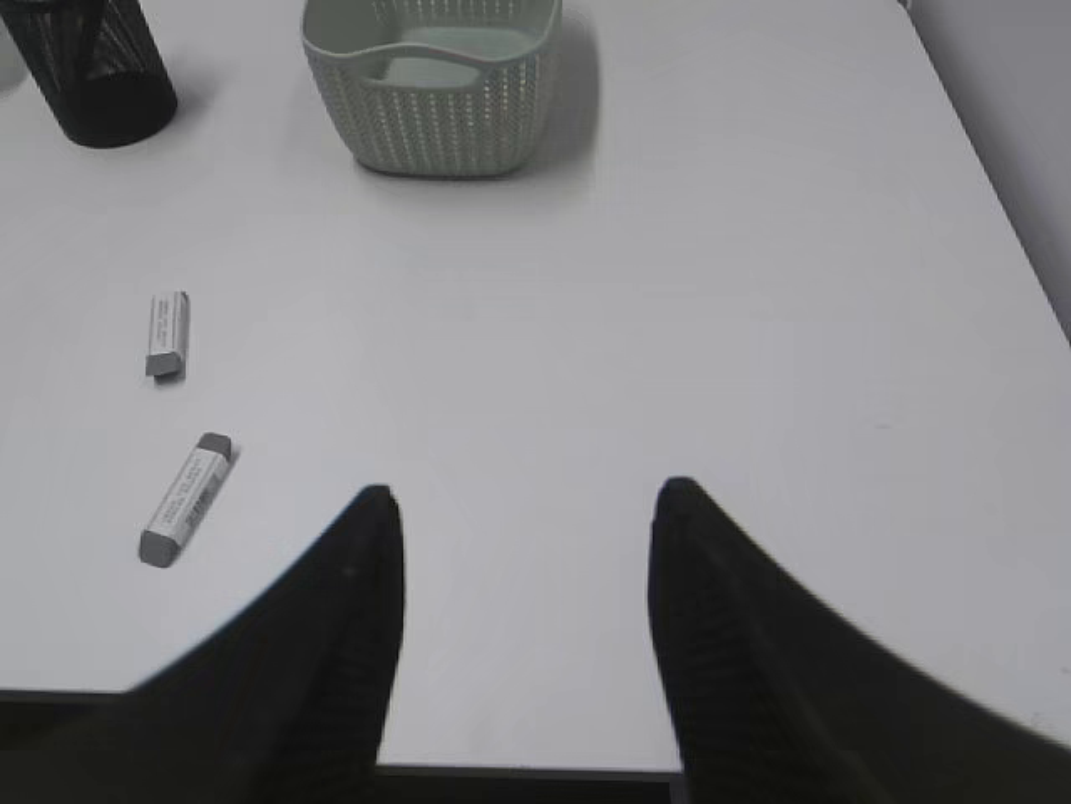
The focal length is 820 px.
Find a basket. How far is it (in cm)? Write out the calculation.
Location: (437, 118)
Endpoints: (318, 89), (551, 89)
Size in pixels = 551 - 318 = 233 px
True size ~ 13.8 cm
Depth = focal length * true size / size in pixels = 820 * 13.8 / 233 = 48.6 cm
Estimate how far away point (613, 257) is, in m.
0.49
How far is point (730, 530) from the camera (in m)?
0.10
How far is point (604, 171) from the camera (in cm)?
53.8
